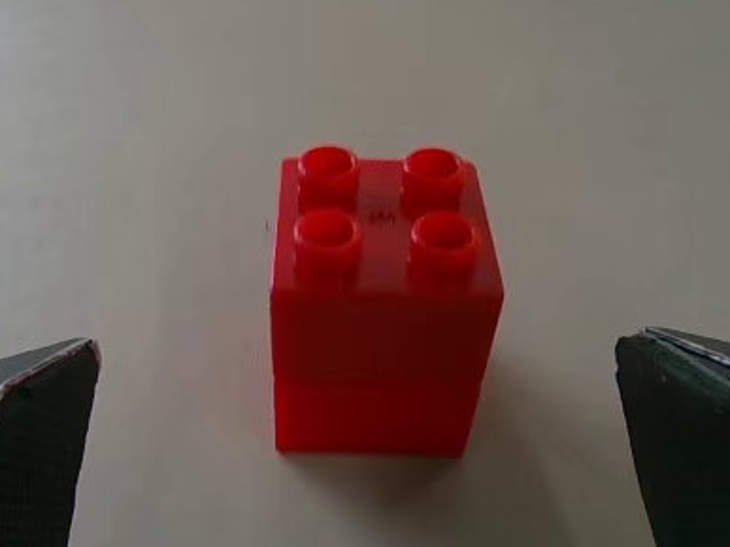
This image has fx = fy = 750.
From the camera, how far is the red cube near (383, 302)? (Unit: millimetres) 105 millimetres from the camera.
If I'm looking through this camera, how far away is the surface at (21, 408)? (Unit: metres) I'd estimate 0.073 metres.
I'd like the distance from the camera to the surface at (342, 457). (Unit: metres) It's 0.125 metres away.
